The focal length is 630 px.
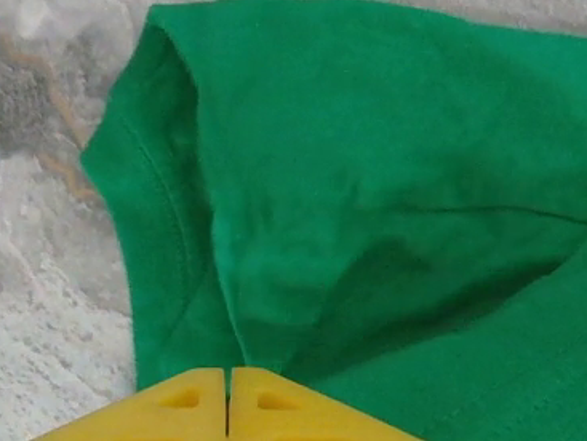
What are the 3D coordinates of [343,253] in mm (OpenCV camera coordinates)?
(15, 10, 199)

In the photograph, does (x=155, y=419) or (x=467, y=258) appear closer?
(x=155, y=419)

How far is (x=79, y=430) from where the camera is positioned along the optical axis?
0.071 meters

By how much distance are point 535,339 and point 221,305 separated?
0.094 meters

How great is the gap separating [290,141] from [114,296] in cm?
7.5

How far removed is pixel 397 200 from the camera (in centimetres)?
20.3

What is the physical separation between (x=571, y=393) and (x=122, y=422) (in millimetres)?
157

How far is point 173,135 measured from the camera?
0.654ft

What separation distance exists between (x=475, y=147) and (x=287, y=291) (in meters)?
0.075

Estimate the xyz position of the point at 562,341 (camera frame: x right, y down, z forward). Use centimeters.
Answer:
(7.8, 3.5, 19.7)

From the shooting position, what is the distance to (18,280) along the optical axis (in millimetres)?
195

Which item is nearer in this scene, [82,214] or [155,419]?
[155,419]

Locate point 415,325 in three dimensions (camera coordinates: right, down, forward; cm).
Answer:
(3.7, 3.3, 20.6)

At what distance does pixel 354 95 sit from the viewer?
201 millimetres

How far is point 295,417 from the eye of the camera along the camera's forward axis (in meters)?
0.077

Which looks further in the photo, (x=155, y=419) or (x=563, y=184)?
(x=563, y=184)

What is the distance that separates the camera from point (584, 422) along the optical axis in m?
0.191

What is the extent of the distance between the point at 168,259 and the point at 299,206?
4.5 cm

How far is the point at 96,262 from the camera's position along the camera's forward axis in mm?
199

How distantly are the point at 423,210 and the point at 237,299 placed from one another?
65mm

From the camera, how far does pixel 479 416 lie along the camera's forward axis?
19.1cm
